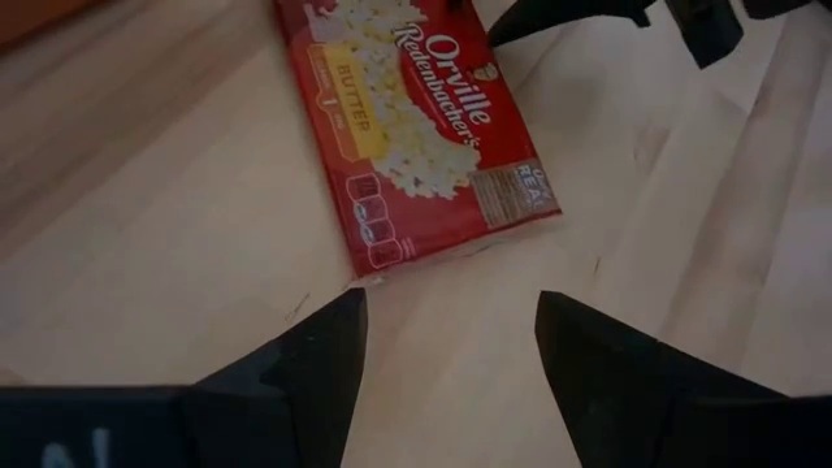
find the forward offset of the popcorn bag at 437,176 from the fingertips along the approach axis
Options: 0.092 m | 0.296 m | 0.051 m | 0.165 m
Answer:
0.092 m
